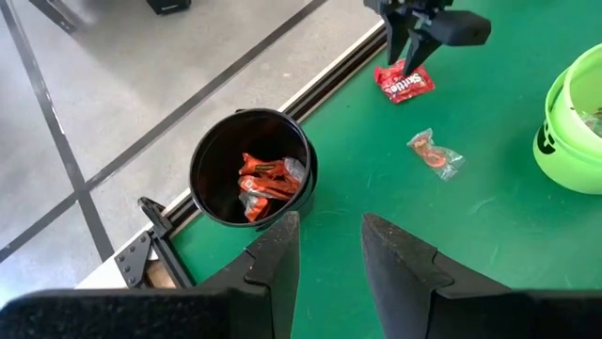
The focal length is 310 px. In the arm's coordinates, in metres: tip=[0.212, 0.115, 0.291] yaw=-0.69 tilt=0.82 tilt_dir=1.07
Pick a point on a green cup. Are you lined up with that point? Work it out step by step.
Green cup: at (571, 168)
Going straight down, the gripper lands at: (360, 293)
Gap right in the picture ~ 0.240 m
Gap up in the picture ~ 0.118 m
Picture right, in the arm's axes = (cos(yaw), sin(yaw)) = (cos(-0.69), sin(-0.69)) = (0.771, -0.637)
Picture up, in the arm's axes = (-sin(yaw), cos(yaw)) = (0.637, 0.771)
Move = gap right * picture right + gap up * picture up = 0.240 * (0.771, -0.637) + 0.118 * (0.637, 0.771) = (0.260, -0.062) m
New position = tip + move = (0.212, 0.115) + (0.260, -0.062) = (0.472, 0.053) m
Distance to move = sqrt(0.260**2 + (-0.062)**2) = 0.267 m
Lined up (within 0.02 m)? 0.267 >= 0.02, so no
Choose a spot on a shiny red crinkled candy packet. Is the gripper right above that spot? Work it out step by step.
Shiny red crinkled candy packet: at (402, 88)
Going straight down, the gripper lands at: (360, 293)
Gap right in the picture ~ 0.087 m
Gap up in the picture ~ 0.289 m
Picture right, in the arm's axes = (cos(yaw), sin(yaw)) = (cos(-0.69), sin(-0.69)) = (0.771, -0.637)
Picture up, in the arm's axes = (-sin(yaw), cos(yaw)) = (0.637, 0.771)
Move = gap right * picture right + gap up * picture up = 0.087 * (0.771, -0.637) + 0.289 * (0.637, 0.771) = (0.251, 0.167) m
New position = tip + move = (0.212, 0.115) + (0.251, 0.167) = (0.463, 0.282) m
Distance to move = sqrt(0.251**2 + 0.167**2) = 0.301 m
Lined up (within 0.02 m)? 0.301 >= 0.02, so no
